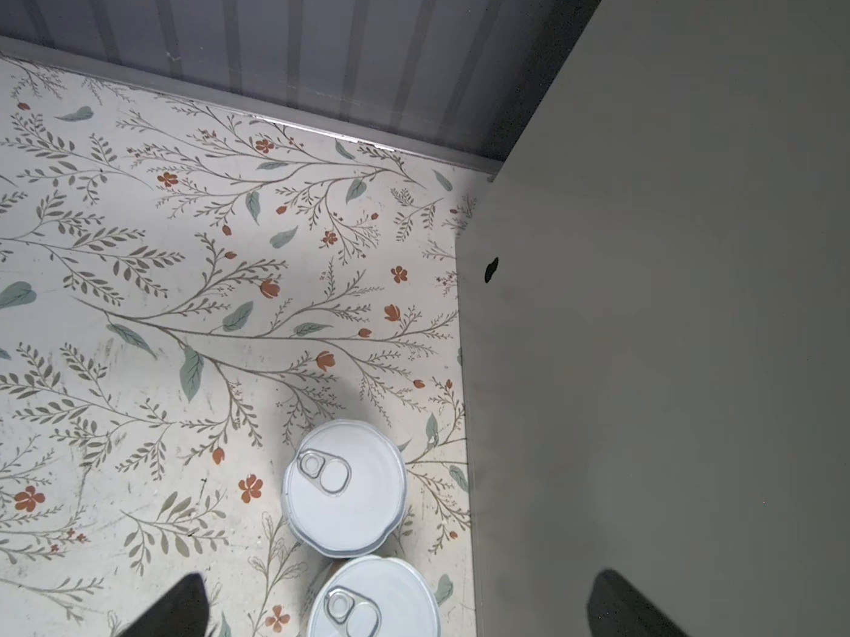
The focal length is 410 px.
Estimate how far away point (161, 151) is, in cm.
35.9
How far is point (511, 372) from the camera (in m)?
0.283
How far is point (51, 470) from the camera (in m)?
0.258
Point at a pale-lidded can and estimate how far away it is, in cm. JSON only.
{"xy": [343, 491], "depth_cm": 24.3}
